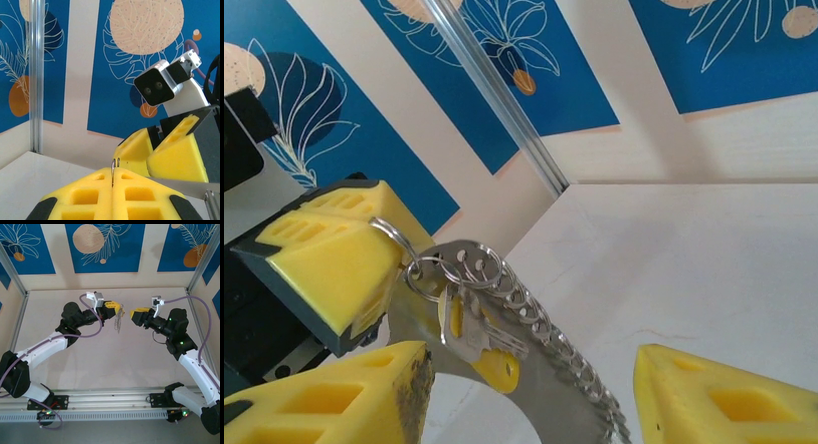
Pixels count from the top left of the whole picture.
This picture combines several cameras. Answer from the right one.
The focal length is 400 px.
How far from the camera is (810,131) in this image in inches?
19.67

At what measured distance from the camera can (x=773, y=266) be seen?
0.469m

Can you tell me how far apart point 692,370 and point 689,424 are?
0.015 m

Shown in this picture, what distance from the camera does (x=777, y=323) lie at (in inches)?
16.37

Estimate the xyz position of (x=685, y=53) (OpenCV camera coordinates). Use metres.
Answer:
(0.229, -0.235, 0.540)

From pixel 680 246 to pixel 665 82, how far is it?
9.86 inches

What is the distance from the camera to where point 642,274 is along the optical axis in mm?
587

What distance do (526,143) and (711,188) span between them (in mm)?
436

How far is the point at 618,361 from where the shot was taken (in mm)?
494

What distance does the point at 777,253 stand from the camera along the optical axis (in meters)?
0.478

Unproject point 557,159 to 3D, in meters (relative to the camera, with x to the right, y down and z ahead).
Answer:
(0.087, -0.150, 0.948)

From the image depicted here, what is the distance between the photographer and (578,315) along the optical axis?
600 mm

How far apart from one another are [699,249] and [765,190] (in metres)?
0.136

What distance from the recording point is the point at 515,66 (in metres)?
0.801

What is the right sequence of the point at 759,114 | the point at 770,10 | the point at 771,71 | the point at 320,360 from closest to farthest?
the point at 320,360 → the point at 770,10 → the point at 771,71 → the point at 759,114

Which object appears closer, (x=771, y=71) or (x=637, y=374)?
(x=637, y=374)

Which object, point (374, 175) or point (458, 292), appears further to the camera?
point (374, 175)

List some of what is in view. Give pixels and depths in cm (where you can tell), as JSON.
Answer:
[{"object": "keyring", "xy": [532, 320]}, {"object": "key", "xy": [479, 340], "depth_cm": 13.3}]
